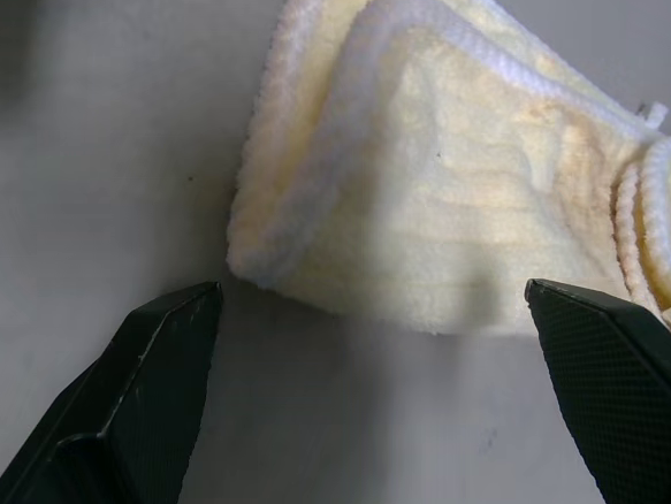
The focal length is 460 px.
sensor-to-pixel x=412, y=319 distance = 12.7 cm
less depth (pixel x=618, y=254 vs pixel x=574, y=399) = pixel x=574, y=399
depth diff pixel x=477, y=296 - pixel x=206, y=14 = 2.8 cm
